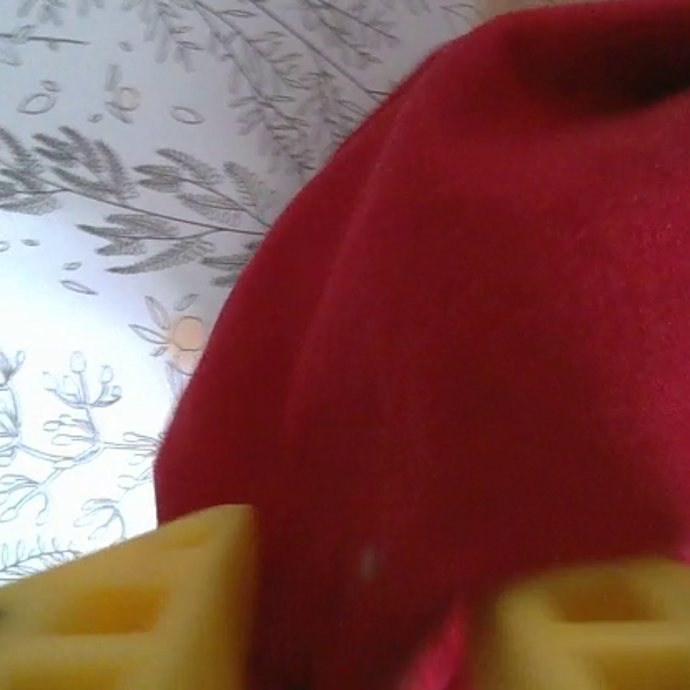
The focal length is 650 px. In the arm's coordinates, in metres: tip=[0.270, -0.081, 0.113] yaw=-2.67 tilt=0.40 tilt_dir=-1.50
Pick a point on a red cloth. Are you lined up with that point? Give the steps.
Red cloth: at (552, 328)
Going straight down, the gripper lands at: (354, 532)
Offset right in the picture ≈ 0.023 m
Offset up in the picture ≈ 0.031 m
Picture right, in the arm's axes = (cos(yaw), sin(yaw)) = (cos(-2.67), sin(-2.67)) = (-0.891, -0.454)
Picture up, in the arm's axes = (-sin(yaw), cos(yaw)) = (0.454, -0.891)
Move = offset right × picture right + offset up × picture up = 0.023 × (-0.891, -0.454) + 0.031 × (0.454, -0.891) = (-0.006, -0.038) m
Goal = tip + move = (0.270, -0.081) + (-0.006, -0.038) = (0.264, -0.119) m
Length of the move = √((-0.006)² + (-0.038)²) = 0.038 m
Lined up (within 0.02 m)? 0.038 ≥ 0.02, so no
